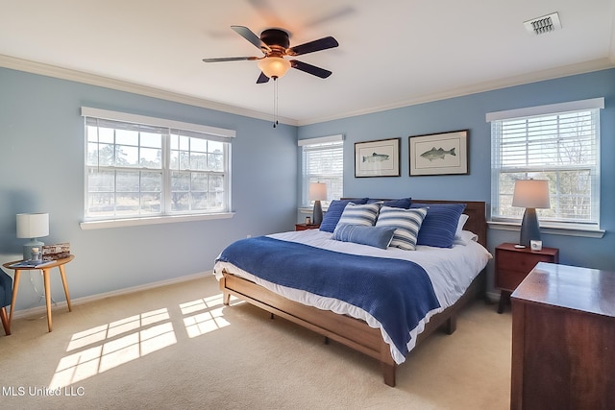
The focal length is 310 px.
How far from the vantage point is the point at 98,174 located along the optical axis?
3461 millimetres

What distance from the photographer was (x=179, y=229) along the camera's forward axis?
161 inches

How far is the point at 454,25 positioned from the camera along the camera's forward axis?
2254 mm

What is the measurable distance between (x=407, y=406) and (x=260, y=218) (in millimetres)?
3667

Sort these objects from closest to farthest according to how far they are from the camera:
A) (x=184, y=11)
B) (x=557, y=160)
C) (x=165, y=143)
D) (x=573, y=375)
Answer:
(x=573, y=375)
(x=184, y=11)
(x=557, y=160)
(x=165, y=143)

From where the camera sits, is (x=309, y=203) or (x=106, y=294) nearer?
(x=106, y=294)

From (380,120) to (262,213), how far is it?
7.71ft

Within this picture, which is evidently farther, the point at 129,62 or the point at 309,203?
the point at 309,203

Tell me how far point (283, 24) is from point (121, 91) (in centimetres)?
237

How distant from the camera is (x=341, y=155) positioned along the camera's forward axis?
16.5ft

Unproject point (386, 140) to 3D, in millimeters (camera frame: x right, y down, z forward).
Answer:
(1139, -925, 4387)

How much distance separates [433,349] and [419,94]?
299 cm

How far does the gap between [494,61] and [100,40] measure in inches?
138

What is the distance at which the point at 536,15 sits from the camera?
213cm

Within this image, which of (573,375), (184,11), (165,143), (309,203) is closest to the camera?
(573,375)

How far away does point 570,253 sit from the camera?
305 cm

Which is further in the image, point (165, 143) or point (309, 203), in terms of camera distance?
point (309, 203)

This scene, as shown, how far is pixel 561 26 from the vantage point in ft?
7.41

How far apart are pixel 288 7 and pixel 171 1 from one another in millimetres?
757

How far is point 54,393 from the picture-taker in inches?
73.7

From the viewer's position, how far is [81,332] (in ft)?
8.71

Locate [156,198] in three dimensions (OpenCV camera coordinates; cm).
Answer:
(-194, -9, 392)

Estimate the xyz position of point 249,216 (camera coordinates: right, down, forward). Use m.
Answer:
(-0.93, 0.18, 4.88)
